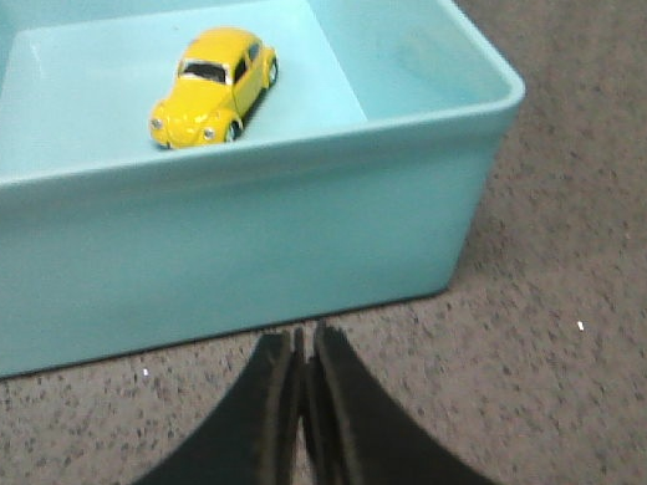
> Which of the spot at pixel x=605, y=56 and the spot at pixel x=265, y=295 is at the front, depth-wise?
The spot at pixel x=265, y=295.
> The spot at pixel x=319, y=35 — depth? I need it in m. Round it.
About 0.43 m.
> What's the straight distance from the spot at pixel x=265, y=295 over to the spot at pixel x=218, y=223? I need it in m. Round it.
About 0.05 m.
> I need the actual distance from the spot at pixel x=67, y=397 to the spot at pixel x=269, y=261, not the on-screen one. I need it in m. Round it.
About 0.10 m.
